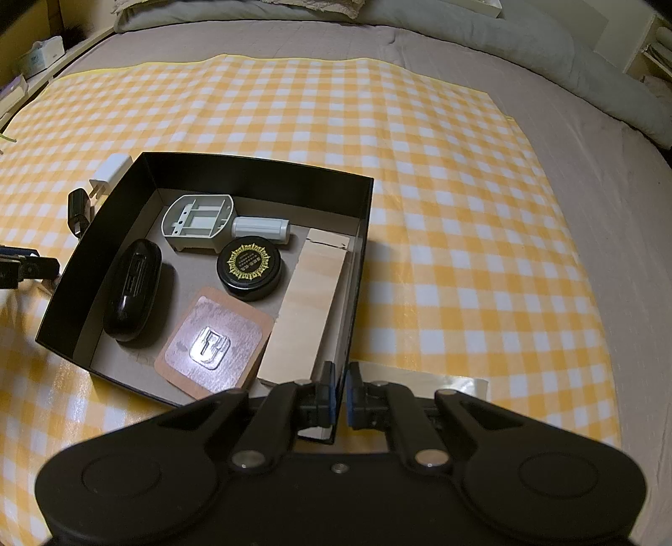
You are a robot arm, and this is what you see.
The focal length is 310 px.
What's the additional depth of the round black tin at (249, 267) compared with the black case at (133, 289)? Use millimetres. 40 millimeters
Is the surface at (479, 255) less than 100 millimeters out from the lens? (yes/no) No
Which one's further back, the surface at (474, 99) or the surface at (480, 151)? The surface at (474, 99)
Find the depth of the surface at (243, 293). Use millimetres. 215 millimeters
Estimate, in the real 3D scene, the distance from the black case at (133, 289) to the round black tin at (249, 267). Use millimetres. 87 millimeters
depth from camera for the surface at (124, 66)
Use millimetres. 393 millimeters
